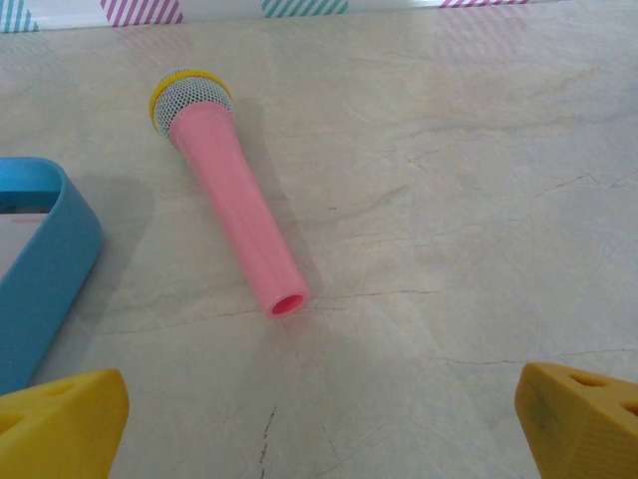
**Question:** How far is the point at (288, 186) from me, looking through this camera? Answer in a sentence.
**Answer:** Relative to the camera, the point at (288, 186) sits at a depth of 23.7cm.

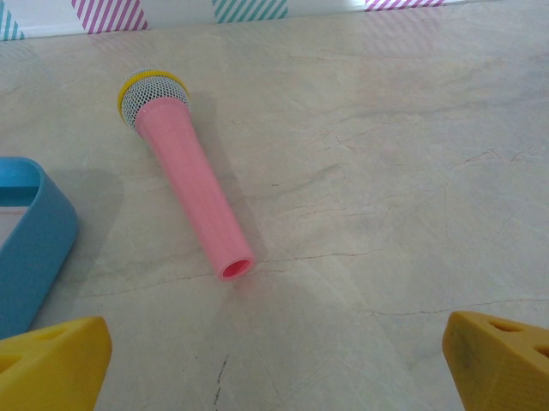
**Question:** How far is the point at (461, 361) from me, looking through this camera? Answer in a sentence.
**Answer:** Relative to the camera, the point at (461, 361) sits at a depth of 8.7cm.

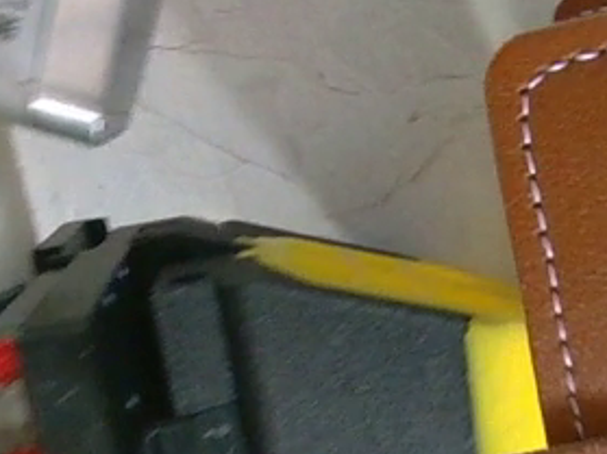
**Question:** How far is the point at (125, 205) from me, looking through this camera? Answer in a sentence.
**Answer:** Relative to the camera, the point at (125, 205) sits at a depth of 24.7cm.

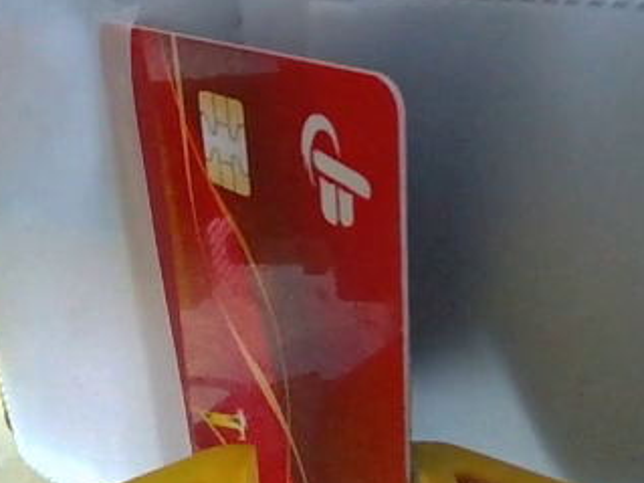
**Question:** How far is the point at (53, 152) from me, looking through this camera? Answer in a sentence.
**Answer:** Relative to the camera, the point at (53, 152) sits at a depth of 11.6cm.

